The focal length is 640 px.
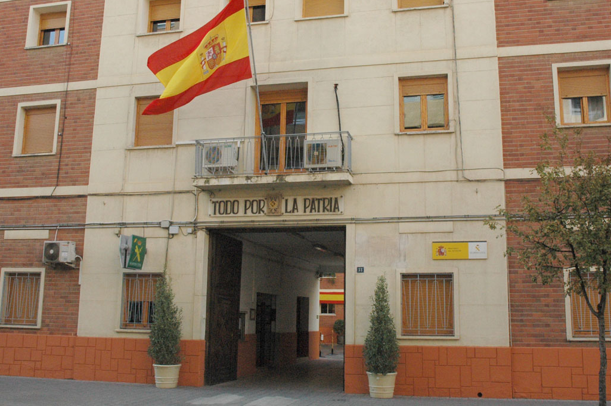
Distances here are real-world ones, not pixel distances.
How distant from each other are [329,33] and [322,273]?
1352 centimetres

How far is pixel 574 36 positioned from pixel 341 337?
26015 mm

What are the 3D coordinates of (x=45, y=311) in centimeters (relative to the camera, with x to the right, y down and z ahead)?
(-589, 246, 1468)

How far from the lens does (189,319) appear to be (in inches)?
544

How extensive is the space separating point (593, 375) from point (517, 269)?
223cm

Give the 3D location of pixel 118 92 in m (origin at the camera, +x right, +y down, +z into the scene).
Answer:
(-4.40, -2.61, 15.14)

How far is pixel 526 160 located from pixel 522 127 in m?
0.65

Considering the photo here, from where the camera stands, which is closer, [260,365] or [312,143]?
[312,143]

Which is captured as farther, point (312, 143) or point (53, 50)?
point (53, 50)

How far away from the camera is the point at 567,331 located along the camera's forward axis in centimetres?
1177

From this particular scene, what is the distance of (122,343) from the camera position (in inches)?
551

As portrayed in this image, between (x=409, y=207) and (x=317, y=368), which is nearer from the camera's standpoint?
(x=409, y=207)

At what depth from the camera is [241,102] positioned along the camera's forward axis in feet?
46.6

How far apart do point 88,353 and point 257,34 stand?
798 centimetres

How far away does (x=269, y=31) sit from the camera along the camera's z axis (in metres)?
14.4

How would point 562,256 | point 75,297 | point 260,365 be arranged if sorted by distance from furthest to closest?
point 260,365, point 75,297, point 562,256

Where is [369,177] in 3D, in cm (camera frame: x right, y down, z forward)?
(131, -53, 1318)

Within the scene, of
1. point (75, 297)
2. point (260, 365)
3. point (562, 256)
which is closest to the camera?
point (562, 256)

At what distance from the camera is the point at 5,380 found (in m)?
13.9

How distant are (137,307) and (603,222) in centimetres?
970

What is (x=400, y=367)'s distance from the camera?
12332 millimetres

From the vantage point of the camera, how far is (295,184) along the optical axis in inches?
522

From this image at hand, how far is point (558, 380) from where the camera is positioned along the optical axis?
38.2 feet
